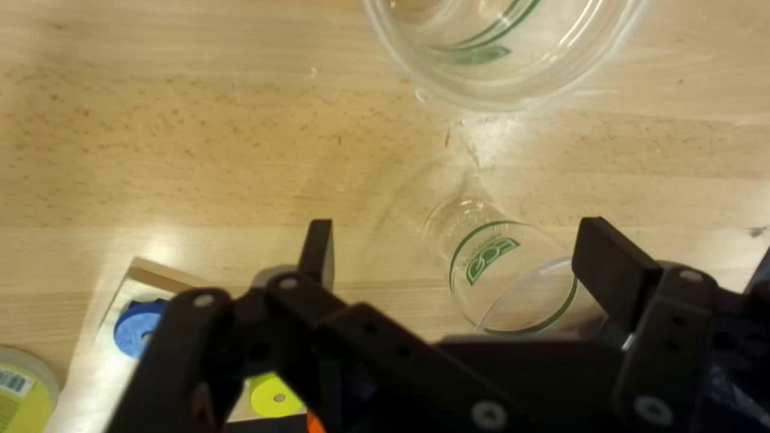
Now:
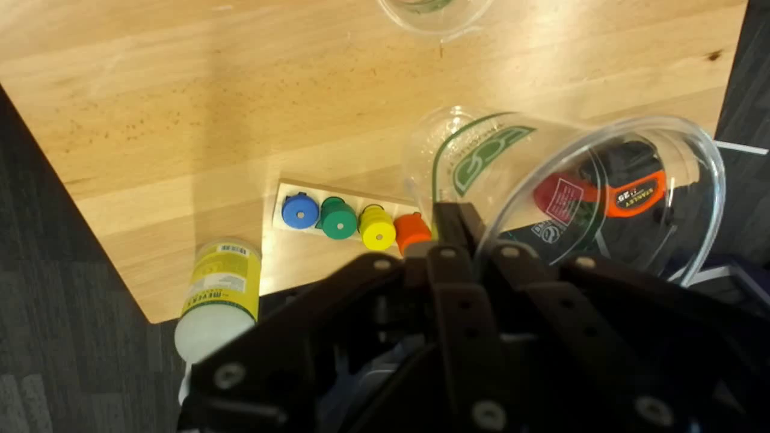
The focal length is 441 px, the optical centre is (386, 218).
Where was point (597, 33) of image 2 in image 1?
[648, 172]
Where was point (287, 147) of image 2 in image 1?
[156, 221]
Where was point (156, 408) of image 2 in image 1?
out of view
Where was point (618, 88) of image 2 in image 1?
[649, 245]
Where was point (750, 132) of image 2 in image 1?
hidden
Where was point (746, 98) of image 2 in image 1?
hidden
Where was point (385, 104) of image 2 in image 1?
[343, 193]
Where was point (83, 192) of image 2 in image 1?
out of view
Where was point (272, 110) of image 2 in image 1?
[144, 155]
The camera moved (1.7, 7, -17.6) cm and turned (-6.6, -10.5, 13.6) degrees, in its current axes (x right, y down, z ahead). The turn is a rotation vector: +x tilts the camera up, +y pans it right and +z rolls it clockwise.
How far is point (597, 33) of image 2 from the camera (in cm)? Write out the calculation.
Match in image 1: (648, 172)
Lens distortion: small
With the camera's turn undone = (648, 172) rotated by (6.6, 10.5, -13.6) degrees = (753, 28)
Parallax in x = 753 - 597 = 156 px
Pixels from centre = 753 - 386 = 367 px
Depth = (focal length · move right - pixels from centre · move ahead) / parallax = (441 · 1.7 - 367 · (-17.6)) / 156 = (749.7 - (-6459.2)) / 156 = 7208.9 / 156 = 46.2 cm
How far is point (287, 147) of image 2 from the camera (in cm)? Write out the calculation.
Match in image 1: (156, 221)
Lens distortion: small
With the camera's turn undone = (156, 221) rotated by (6.6, 10.5, -13.6) degrees = (251, 213)
Parallax in y = 213 - 147 = 66 px
Pixels from centre = 213 - 218 = -5 px
Depth = (focal length · move down - pixels from centre · move ahead) / parallax = (441 · 7 - (-5) · (-17.6)) / 66 = (3087 - 88) / 66 = 2999 / 66 = 45.4 cm
